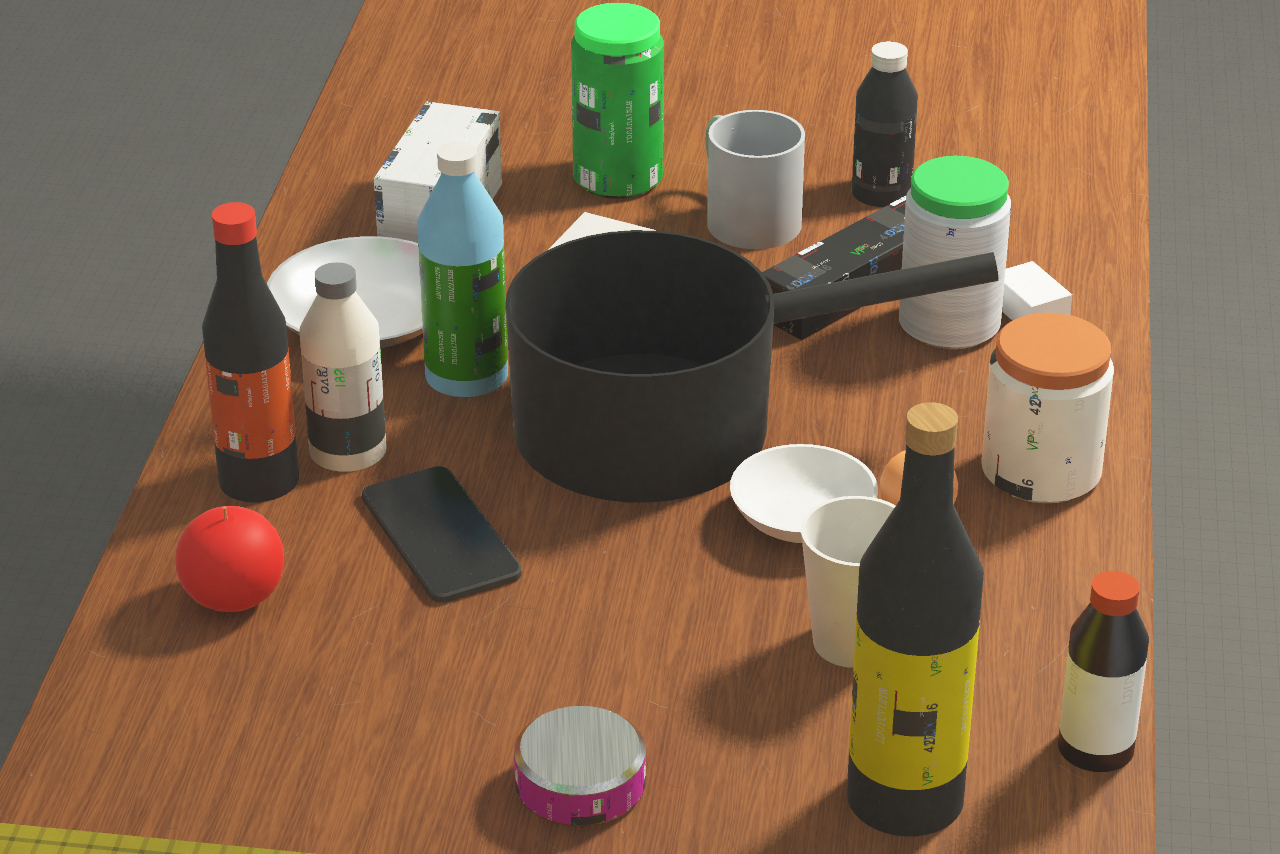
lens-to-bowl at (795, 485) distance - 7 feet.
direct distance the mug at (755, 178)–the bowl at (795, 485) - 1 foot.
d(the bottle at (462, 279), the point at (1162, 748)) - 4 feet.
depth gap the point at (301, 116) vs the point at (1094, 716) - 8 feet.
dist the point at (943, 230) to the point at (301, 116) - 7 feet.
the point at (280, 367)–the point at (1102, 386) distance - 2 feet.
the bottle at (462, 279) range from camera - 7 feet.
